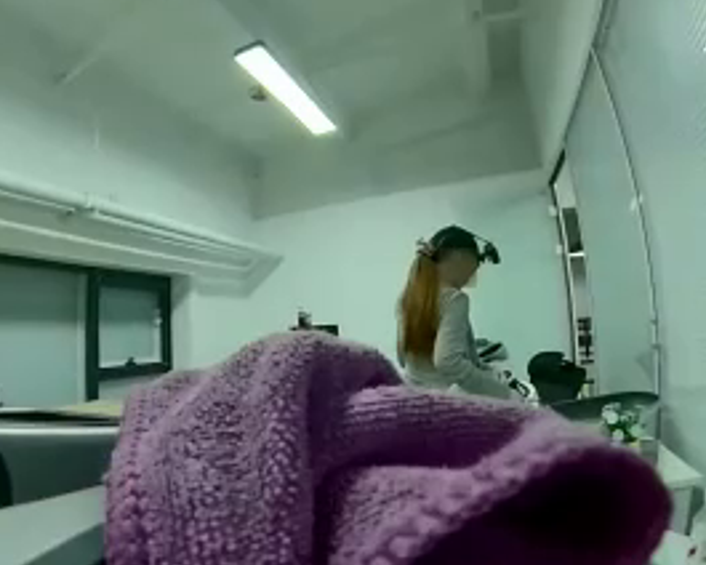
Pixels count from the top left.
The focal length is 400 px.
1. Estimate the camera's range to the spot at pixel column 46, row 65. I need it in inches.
81.4 in
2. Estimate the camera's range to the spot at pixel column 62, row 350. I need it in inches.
100.9 in
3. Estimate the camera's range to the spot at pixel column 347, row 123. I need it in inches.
168.2 in
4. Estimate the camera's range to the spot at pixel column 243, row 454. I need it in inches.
2.8 in
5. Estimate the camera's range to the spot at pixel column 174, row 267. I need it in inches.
134.1 in
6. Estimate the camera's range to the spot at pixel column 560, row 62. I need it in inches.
87.7 in
